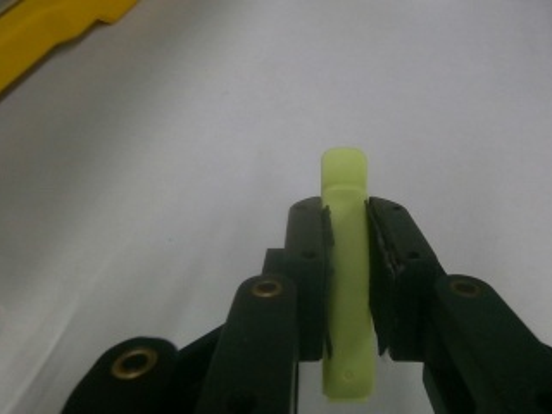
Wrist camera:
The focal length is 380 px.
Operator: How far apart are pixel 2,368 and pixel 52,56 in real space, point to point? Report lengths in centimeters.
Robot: Approx. 13.7 centimeters
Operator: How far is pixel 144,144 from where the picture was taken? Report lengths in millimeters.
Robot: Approx. 164 millimeters
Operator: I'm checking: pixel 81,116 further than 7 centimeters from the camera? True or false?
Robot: True
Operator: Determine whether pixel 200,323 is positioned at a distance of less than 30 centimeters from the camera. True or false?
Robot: True
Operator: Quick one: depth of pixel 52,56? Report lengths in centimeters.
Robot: Approx. 18.5 centimeters
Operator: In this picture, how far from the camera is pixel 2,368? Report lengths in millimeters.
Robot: Approx. 122 millimeters
